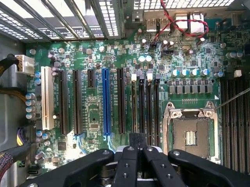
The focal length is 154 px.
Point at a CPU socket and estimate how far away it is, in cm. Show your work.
Position in the image: (191, 134)
Edges: (163, 133), (218, 132)
Apparent size = √((218 − 163)² + (133 − 132)²) = 55 px
Real size ≈ 7.8 cm
Distance = focal length × real size / apparent size = 154 × 7.8 / 55 = 21.8 cm
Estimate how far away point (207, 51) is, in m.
0.21
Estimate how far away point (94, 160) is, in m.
0.09
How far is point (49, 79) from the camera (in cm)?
21.0
